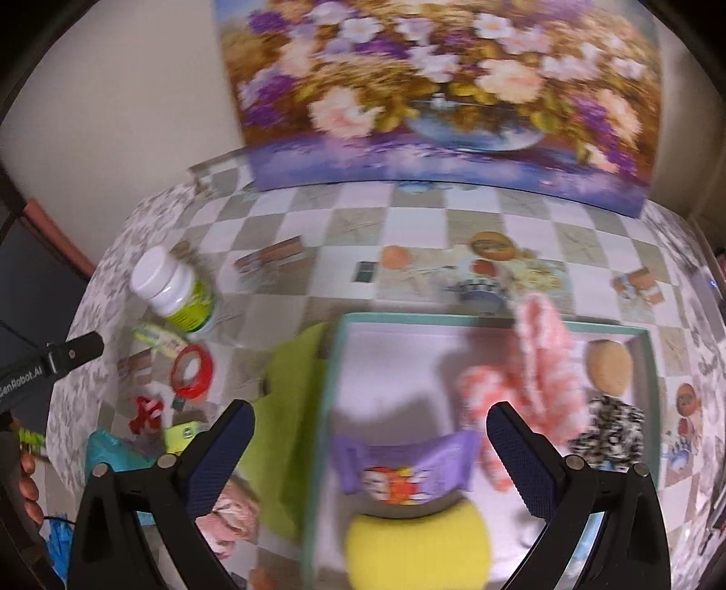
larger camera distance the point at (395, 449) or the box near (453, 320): the box near (453, 320)
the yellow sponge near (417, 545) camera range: 5 inches
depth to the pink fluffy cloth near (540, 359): 6 inches
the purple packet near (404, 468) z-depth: 6 inches
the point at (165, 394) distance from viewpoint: 10 inches
